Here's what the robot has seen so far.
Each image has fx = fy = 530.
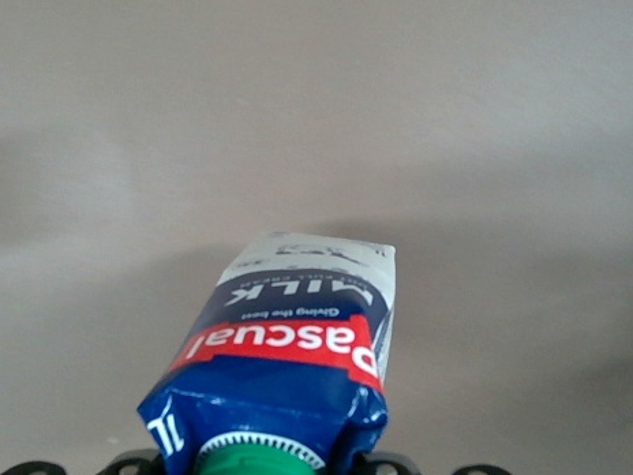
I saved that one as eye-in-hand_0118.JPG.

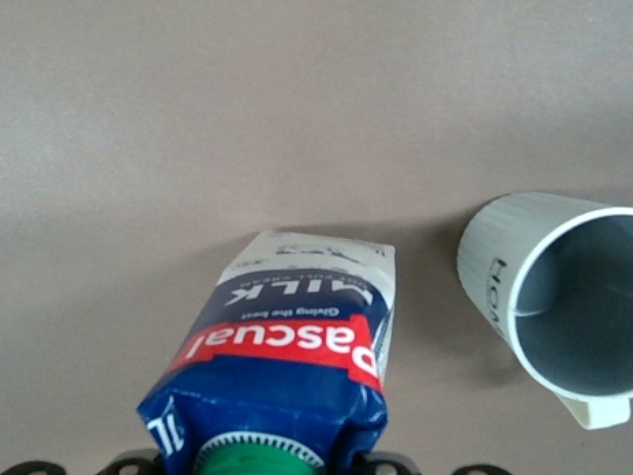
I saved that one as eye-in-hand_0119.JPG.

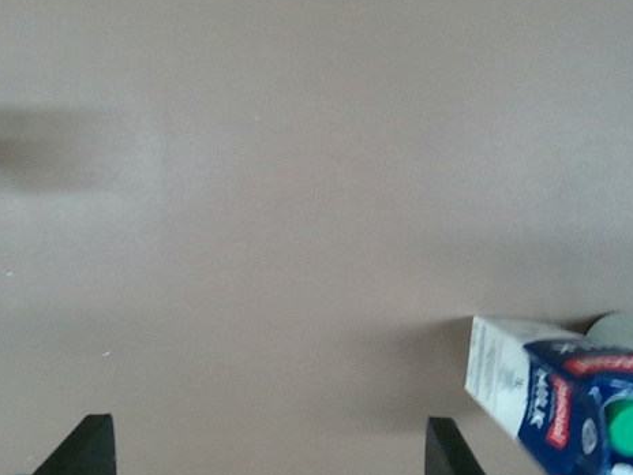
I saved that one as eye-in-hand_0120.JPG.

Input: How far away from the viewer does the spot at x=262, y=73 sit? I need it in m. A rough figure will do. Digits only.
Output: 0.48
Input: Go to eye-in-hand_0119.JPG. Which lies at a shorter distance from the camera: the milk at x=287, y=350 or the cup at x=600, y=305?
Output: milk
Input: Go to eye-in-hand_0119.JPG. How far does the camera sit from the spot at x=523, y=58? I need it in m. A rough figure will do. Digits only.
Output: 0.29
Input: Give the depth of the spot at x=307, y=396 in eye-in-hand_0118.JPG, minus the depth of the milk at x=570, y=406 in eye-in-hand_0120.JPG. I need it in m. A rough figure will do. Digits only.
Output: -0.22
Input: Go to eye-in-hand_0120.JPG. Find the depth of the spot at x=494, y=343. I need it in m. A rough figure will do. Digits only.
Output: 0.44
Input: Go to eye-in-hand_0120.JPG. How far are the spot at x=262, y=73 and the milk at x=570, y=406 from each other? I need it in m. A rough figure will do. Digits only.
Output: 0.36
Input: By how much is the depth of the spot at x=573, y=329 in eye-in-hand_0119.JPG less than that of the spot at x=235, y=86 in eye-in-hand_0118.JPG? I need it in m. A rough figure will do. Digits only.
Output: 0.08
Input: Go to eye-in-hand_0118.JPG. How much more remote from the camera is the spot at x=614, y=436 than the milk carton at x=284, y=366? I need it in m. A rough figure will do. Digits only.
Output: 0.29
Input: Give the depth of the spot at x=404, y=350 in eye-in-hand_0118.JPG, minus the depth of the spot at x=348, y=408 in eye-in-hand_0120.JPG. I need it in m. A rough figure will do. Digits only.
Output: -0.11
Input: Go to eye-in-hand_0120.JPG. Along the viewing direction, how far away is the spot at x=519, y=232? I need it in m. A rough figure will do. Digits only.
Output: 0.49
